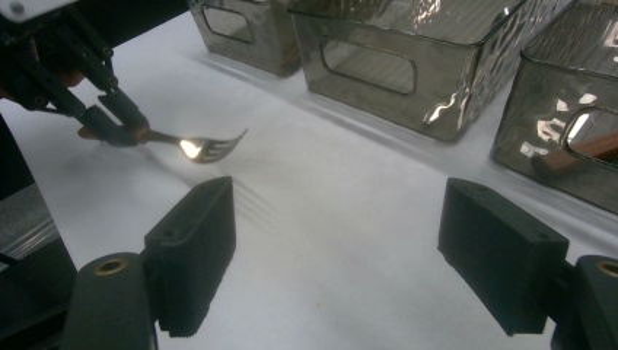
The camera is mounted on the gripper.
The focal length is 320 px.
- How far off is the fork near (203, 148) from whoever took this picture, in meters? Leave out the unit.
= 0.279
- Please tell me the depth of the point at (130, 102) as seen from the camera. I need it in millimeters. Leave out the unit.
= 263
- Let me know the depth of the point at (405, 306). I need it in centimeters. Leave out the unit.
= 16.3
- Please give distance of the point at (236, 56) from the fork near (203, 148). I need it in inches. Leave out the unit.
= 5.6
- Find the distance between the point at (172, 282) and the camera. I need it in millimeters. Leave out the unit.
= 65
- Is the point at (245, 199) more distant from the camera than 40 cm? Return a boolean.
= False
